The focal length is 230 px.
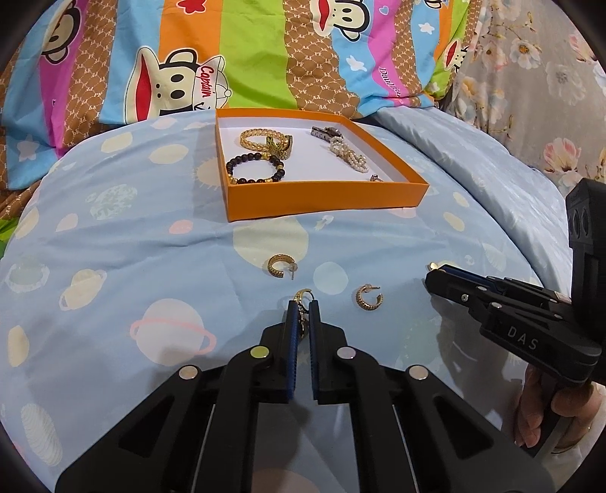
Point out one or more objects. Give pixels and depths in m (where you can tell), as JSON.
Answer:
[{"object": "gold charm earring", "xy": [300, 305]}, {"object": "blue bedspread", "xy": [113, 265], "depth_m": 0.122}, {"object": "dark bead bracelet", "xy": [255, 170]}, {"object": "orange box", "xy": [322, 197], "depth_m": 0.183}, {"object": "metal clasp", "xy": [325, 132], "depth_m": 0.316}, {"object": "gold bracelet", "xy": [257, 138]}]

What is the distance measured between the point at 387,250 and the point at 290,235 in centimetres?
8.0

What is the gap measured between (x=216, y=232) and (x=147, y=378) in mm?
109

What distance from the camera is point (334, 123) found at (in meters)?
0.344

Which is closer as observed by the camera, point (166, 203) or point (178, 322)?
point (178, 322)

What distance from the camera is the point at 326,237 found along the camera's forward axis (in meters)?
0.178

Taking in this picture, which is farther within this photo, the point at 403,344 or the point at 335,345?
the point at 403,344

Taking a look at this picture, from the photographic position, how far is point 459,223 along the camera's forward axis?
0.246 meters

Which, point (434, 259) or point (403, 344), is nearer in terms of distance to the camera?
point (403, 344)

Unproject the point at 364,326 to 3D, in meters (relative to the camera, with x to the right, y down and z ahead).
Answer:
(0.038, 0.049, 0.135)

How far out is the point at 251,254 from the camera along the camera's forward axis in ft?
0.506

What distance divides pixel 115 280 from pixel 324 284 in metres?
0.142

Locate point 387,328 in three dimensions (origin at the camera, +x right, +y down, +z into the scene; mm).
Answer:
(54, 53, 135)

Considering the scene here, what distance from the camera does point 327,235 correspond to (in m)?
0.179

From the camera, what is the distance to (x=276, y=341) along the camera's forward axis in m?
0.083

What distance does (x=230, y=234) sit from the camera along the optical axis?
6.37 inches

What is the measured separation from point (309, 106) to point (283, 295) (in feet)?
1.381

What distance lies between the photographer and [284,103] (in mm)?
409
